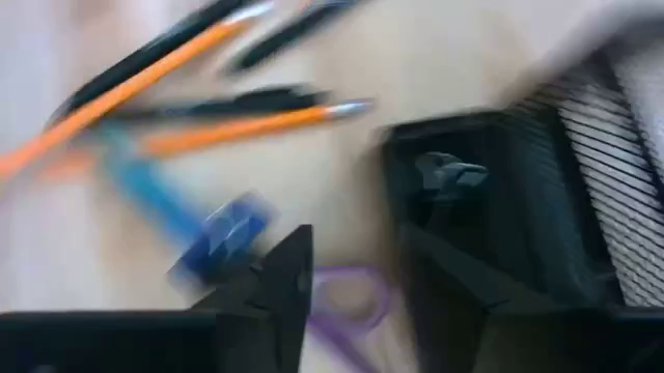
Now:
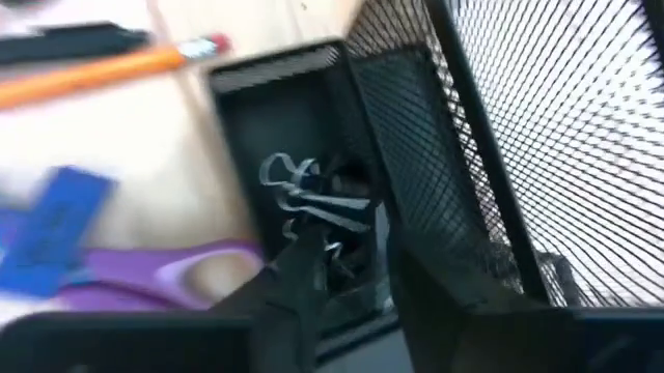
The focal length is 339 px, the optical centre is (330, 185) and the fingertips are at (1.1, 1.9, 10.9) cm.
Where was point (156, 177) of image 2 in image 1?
[313, 208]
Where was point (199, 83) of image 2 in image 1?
[368, 136]
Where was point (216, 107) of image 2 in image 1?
[379, 155]
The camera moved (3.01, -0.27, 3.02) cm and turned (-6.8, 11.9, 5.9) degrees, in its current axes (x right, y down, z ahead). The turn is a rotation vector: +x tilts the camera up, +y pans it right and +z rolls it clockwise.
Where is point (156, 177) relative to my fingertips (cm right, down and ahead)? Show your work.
Same point in image 1: (313, 208)
Lens distortion: small
Without the rotation = (313, 208) rotated by (6.8, -11.9, -5.9) degrees = (241, 173)
Parallax in x = 241 - 156 = 85 px
Pixels from centre = 241 - 330 = -89 px
Depth = (focal length * move right - pixels from centre * move ahead) / parallax = (339 * 3.01 - (-89) * 3.02) / 85 = (1020.39 - (-268.78)) / 85 = 1289.17 / 85 = 15.2 cm
Right of the camera = (x - centre x) * depth / focal length = (156 - 330) * 15.2 / 339 = -7.8 cm
Down from the camera = (y - centre y) * depth / focal length = (177 - 185) * 15.2 / 339 = -0.4 cm
From the fingertips = (right, down, depth) - fingertips = (-7.8, -0.4, 15.2) - (1.1, 1.9, 10.9) = (-8.9, -2.3, 4.3) cm
If I closed now, would that point be between the fingertips? no
